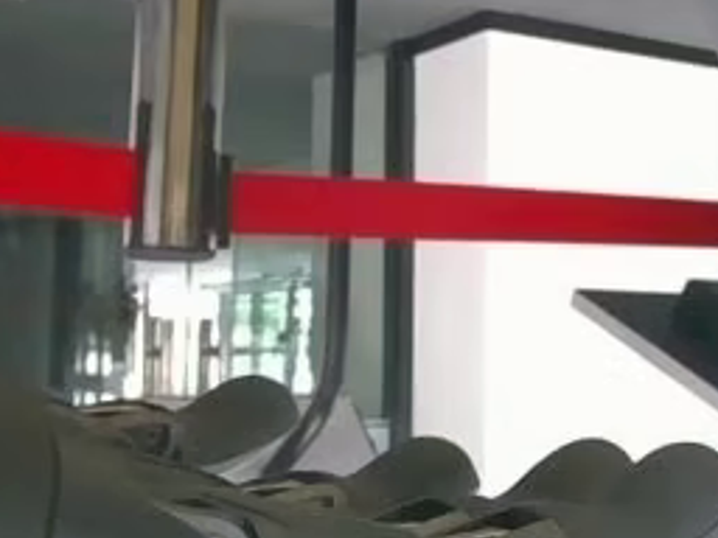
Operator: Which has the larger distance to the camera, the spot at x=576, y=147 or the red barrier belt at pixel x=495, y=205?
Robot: the spot at x=576, y=147
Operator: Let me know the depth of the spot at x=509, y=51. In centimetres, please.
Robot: roughly 340.6 centimetres
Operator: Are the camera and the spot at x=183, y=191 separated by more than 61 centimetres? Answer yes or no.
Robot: yes
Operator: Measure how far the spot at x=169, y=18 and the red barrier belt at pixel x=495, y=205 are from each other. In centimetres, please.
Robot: roughly 33.7 centimetres
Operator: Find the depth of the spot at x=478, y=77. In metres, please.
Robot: roughly 3.432 metres
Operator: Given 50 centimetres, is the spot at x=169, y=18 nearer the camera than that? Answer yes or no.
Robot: no
